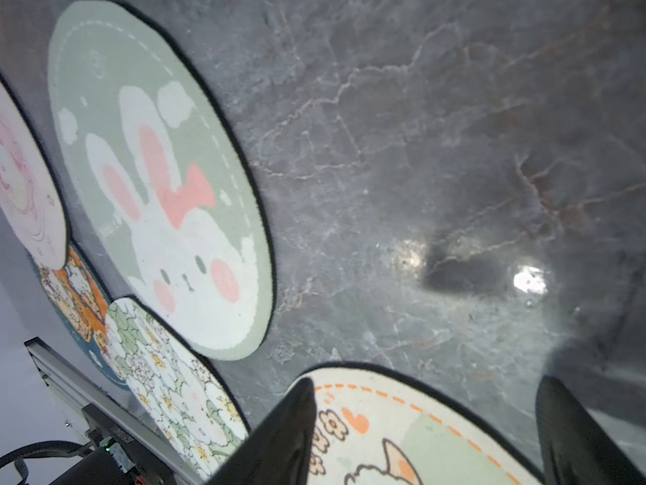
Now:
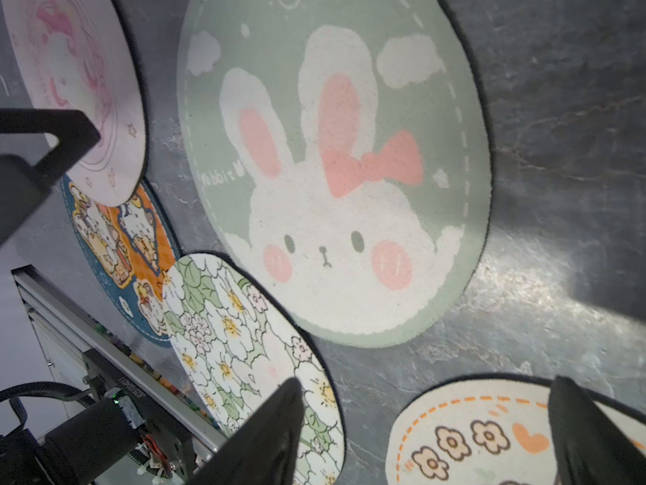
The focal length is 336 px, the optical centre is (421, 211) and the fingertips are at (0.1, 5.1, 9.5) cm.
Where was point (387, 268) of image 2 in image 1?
[223, 284]
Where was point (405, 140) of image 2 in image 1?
[195, 170]
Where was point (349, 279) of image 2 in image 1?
[207, 299]
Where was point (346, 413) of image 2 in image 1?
[251, 425]
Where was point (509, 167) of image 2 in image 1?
[263, 178]
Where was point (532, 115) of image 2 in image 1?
[260, 131]
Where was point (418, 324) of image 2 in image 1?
[258, 330]
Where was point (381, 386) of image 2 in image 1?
[262, 394]
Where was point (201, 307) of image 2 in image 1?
[136, 347]
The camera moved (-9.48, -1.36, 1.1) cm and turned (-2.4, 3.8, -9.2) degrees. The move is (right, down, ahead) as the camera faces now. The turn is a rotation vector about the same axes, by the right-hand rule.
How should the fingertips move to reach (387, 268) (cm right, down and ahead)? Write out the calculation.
Match in image 1: (223, 284)
Lens distortion: small
Without the rotation = (223, 284) rotated by (2.4, -3.8, 9.2) degrees = (185, 237)
Shift in x = 185 - 387 = -202 px
Pixels from centre = 185 - 421 = -236 px
Depth = (focal length × move right - pixels from centre × move ahead) / shift = (336 × (-9.48) - (-236) × 1.1) / (-202) = (-3185.28 - (-259.6)) / (-202) = -2925.68 / (-202) = 14.5 cm
Right of the camera ≈ -1.5 cm
Down from the camera ≈ 2.3 cm
Offset = (right, down, depth) - fingertips = (-1.5, 2.3, 14.5) - (0.1, 5.1, 9.5) = (-1.6, -2.8, 5.0) cm
Between the fingers? no
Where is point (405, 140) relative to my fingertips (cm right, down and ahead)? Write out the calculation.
Match in image 1: (195, 170)
Lens distortion: small
Without the rotation = (195, 170) rotated by (2.4, -3.8, 9.2) degrees = (170, 114)
Shift in x = 170 - 405 = -235 px
Pixels from centre = 170 - 421 = -251 px
Depth = (focal length × move right - pixels from centre × move ahead) / shift = (336 × (-9.48) - (-251) × 1.1) / (-235) = (-3185.28 - (-276.1)) / (-235) = -2909.18 / (-235) = 12.4 cm
Right of the camera = (x - centre x) × depth / focal length = (405 - 421) × 12.4 / 336 = -0.6 cm
Down from the camera = (y - centre y) × depth / focal length = (140 - 211) × 12.4 / 336 = -2.6 cm
Offset = (right, down, depth) - fingertips = (-0.6, -2.6, 12.4) - (0.1, 5.1, 9.5) = (-0.7, -7.7, 2.9) cm
Between the fingers? no
